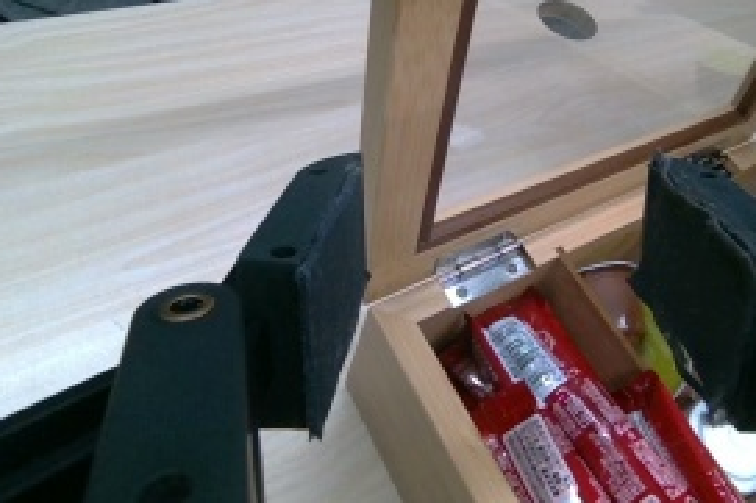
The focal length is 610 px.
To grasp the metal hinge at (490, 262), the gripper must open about 18 millimetres.
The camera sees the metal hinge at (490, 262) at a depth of 228 millimetres.
